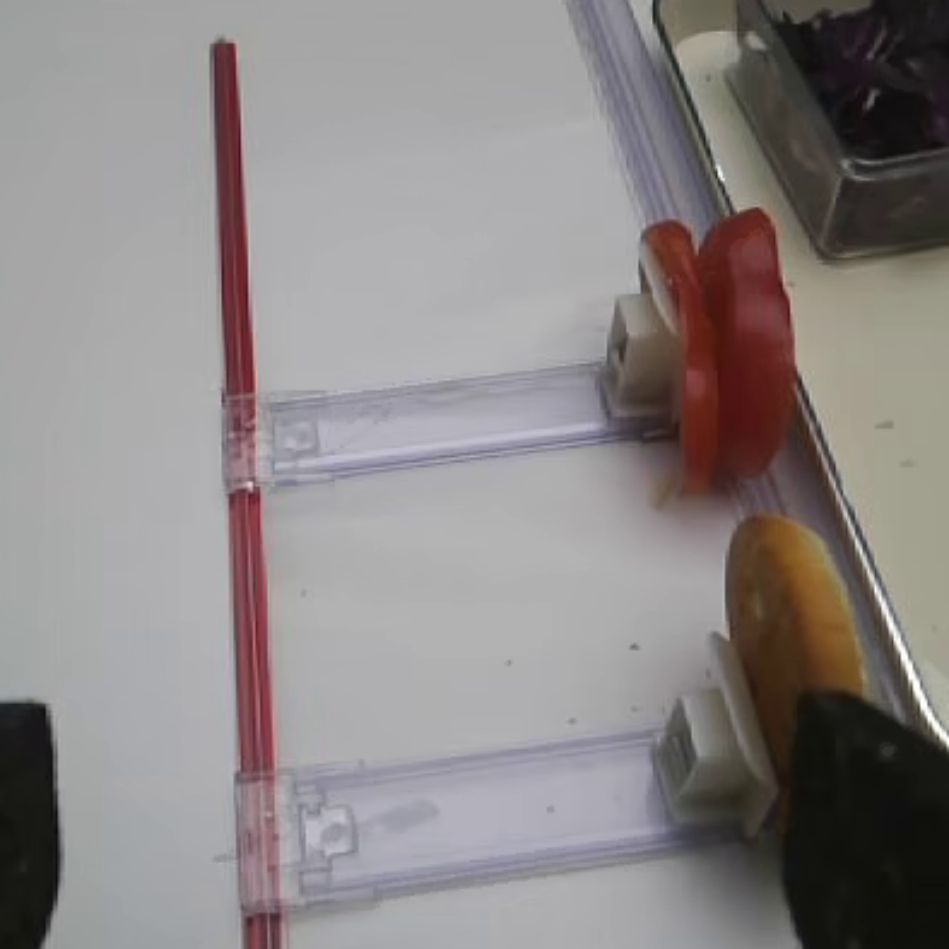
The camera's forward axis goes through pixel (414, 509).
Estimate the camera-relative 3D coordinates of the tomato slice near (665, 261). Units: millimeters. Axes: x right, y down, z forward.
(78, -77, 368)

